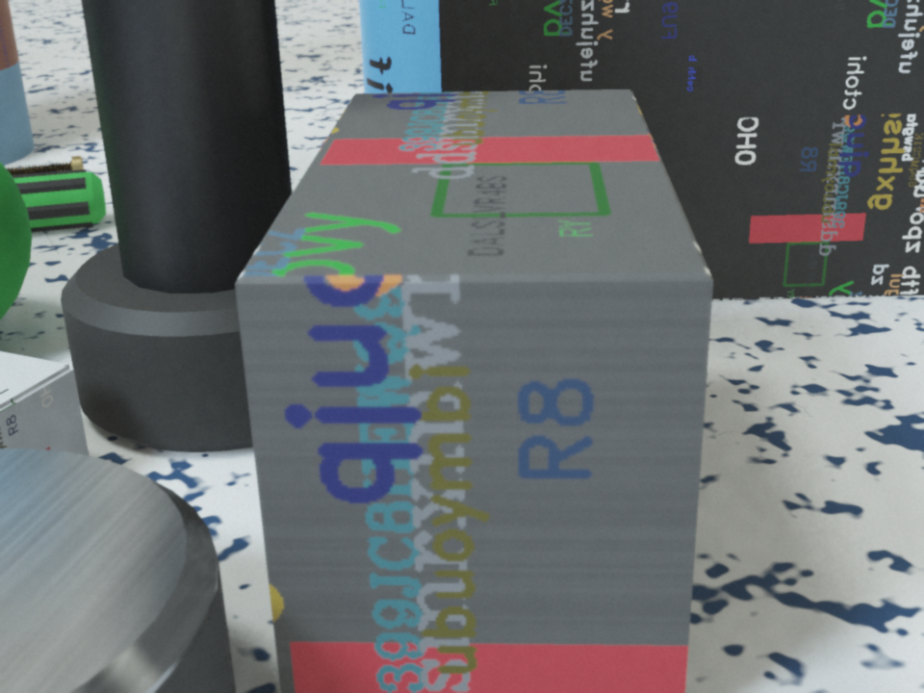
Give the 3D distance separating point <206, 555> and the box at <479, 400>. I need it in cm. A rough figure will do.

5

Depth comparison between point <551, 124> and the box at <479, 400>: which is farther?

point <551, 124>

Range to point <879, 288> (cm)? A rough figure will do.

34

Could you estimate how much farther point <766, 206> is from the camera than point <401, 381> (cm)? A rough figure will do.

17

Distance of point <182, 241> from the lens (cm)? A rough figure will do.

26

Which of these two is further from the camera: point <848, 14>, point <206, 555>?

point <848, 14>

